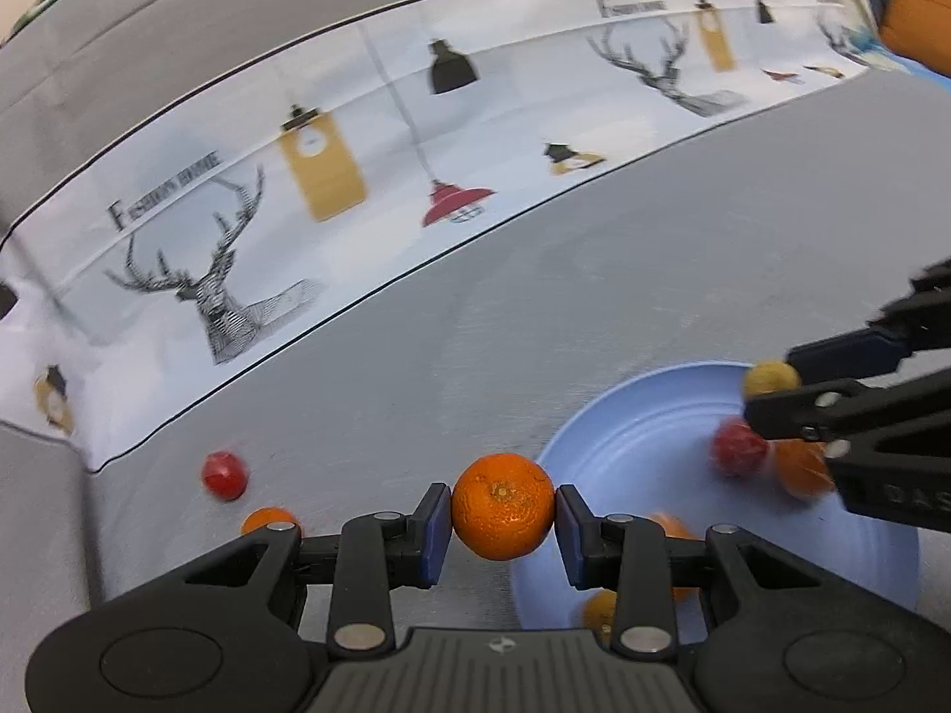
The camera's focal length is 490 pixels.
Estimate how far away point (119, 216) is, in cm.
35.3
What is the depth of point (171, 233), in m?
0.393
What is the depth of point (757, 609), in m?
0.062
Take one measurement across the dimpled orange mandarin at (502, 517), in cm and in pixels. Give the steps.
Actual span ≈ 3.3 cm
Edges: (502, 453), (502, 561)
Span in the image = 561 - 453 = 108 px
